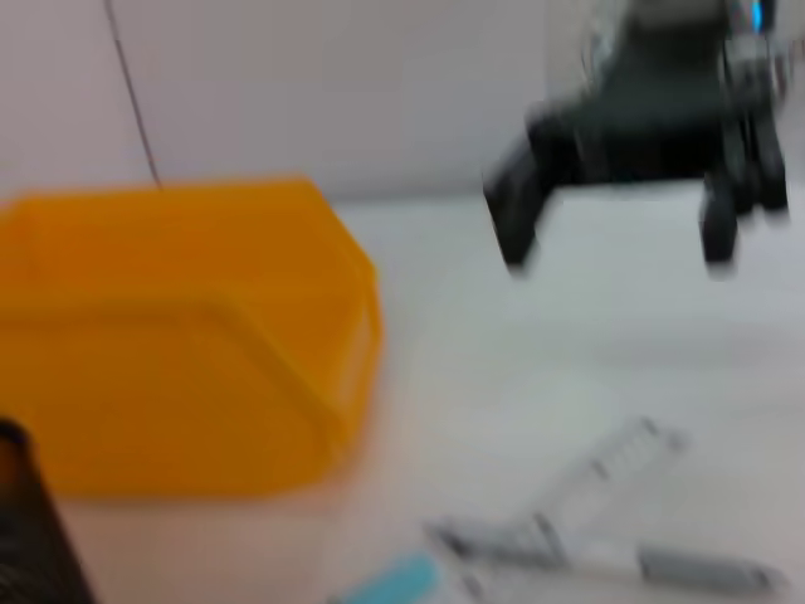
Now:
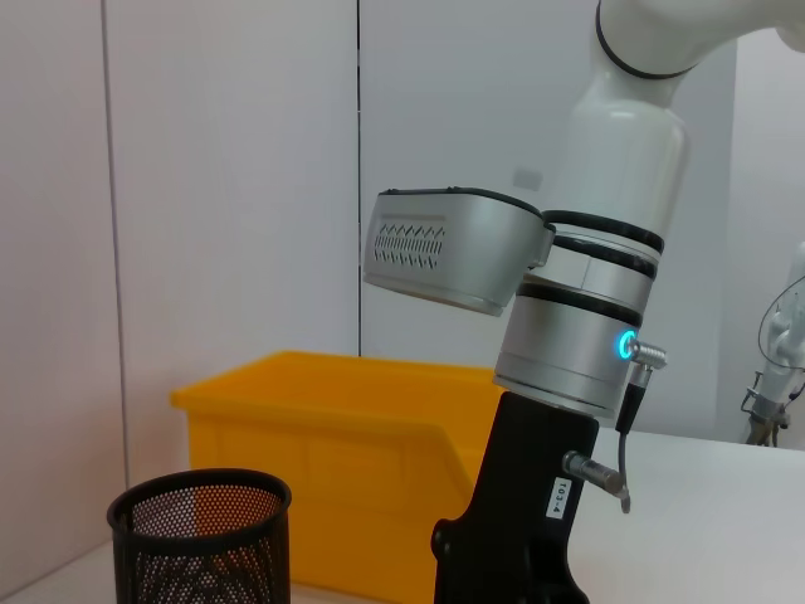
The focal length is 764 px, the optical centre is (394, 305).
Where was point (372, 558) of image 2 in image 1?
[184, 448]
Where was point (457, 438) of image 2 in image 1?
[269, 269]
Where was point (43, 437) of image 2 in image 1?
out of view
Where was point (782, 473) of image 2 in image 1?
[627, 222]
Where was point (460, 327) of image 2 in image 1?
[265, 110]
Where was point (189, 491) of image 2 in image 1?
out of view
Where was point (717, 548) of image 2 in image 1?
[571, 328]
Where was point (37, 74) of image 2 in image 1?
out of view
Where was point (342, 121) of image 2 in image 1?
out of view
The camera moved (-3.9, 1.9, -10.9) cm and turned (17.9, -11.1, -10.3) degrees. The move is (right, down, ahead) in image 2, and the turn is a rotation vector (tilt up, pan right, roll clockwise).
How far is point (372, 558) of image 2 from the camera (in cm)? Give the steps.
Same point in image 1: (184, 448)
Lens distortion: small
With the camera's turn undone = (184, 448) rotated by (-17.9, 11.1, 10.3) degrees = (278, 676)
Shift in y = 676 − 558 = 118 px
Pixels from centre = 676 − 305 = 371 px
Depth = (focal length × move down − pixels from centre × move ahead) / shift = (764 × 1.9 − 371 × (-10.9)) / 118 = (1451.6 − (-4043.9)) / 118 = 5495.5 / 118 = 46.6 cm
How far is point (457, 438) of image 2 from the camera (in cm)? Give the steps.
Same point in image 1: (269, 269)
Lens distortion: small
With the camera's turn undone = (269, 269) rotated by (-17.9, 11.1, 10.3) degrees = (404, 502)
Shift in y = 502 − 438 = 64 px
Pixels from centre = 502 − 305 = 197 px
Depth = (focal length × move down − pixels from centre × move ahead) / shift = (764 × 1.9 − 197 × (-10.9)) / 64 = (1451.6 − (-2147.3)) / 64 = 3598.9 / 64 = 56.2 cm
